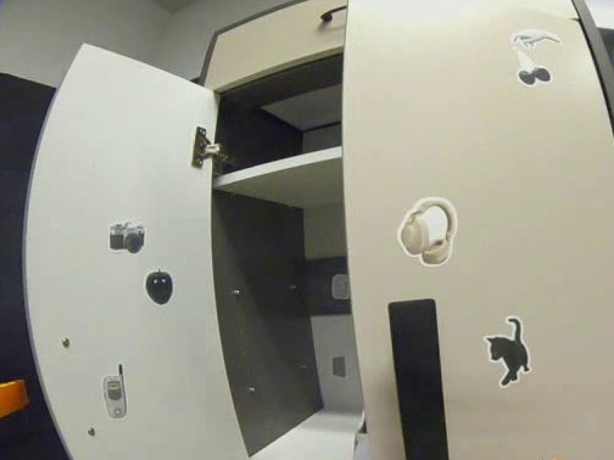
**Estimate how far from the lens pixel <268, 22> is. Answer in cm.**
52.0cm

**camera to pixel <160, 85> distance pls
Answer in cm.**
44.1cm

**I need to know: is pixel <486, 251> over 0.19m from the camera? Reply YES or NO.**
YES

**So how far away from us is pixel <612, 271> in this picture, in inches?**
10.6in

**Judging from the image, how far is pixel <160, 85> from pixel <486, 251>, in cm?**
43.8cm

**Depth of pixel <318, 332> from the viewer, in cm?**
73.3cm

